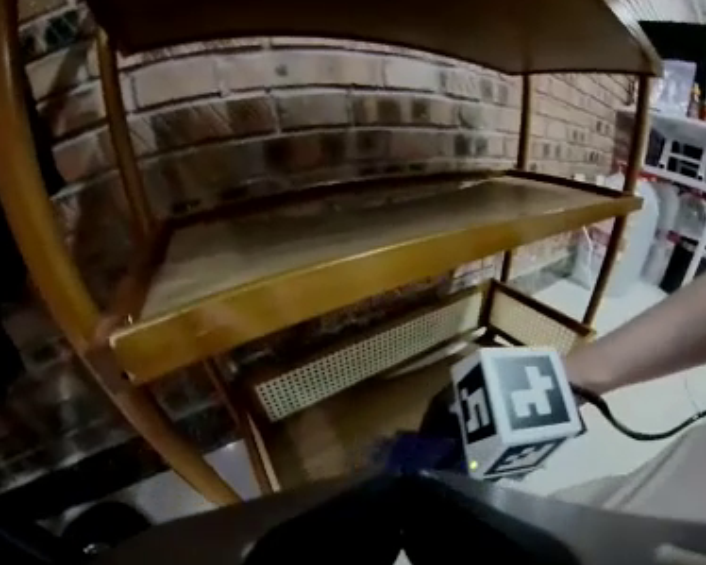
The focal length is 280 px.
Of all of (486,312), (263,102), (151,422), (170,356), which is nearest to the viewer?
(170,356)

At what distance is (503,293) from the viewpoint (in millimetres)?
662

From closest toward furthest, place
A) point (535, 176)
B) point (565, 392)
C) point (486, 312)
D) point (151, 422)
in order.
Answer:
point (151, 422) → point (565, 392) → point (535, 176) → point (486, 312)

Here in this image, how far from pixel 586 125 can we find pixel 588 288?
63.2 centimetres

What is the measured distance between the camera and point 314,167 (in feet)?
1.51

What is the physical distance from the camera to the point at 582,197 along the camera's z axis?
36.3 cm

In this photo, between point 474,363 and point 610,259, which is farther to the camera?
point 610,259

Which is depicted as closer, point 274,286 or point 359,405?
point 274,286

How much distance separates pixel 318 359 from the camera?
507 mm

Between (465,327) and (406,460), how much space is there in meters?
0.53

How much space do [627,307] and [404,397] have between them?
1.01 meters

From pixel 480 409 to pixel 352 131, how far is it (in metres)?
0.46

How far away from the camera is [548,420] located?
14.1 centimetres

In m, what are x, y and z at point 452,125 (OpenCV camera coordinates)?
(0.194, -0.330, 0.547)

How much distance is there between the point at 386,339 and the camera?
1.873 ft

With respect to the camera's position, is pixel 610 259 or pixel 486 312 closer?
pixel 610 259

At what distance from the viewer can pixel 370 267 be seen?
140 millimetres

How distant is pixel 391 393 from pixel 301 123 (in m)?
0.53

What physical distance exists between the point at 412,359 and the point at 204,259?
539 millimetres

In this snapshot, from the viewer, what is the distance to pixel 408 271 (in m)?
0.15

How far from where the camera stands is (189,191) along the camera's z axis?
385 mm

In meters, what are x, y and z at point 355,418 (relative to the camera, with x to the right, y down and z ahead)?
(0.001, 0.268, 0.522)

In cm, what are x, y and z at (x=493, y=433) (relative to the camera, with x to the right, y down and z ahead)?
(8.5, 9.1, 14.4)
